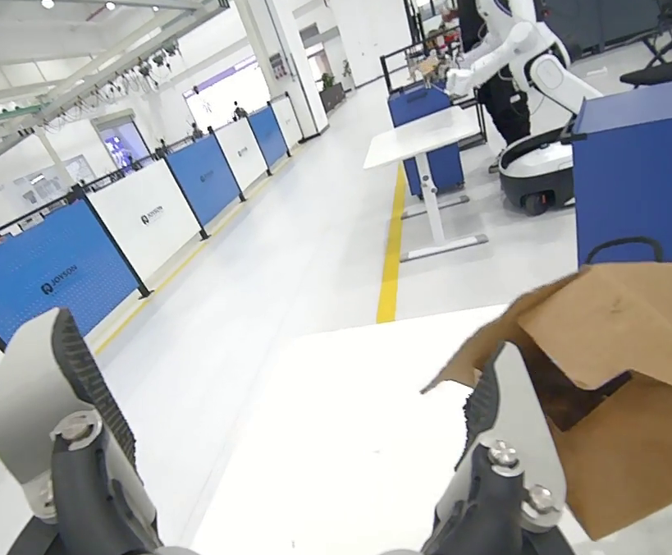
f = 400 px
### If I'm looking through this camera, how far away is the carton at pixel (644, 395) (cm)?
15 cm

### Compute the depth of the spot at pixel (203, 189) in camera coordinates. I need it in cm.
484 cm

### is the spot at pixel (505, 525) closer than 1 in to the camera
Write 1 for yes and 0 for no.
0

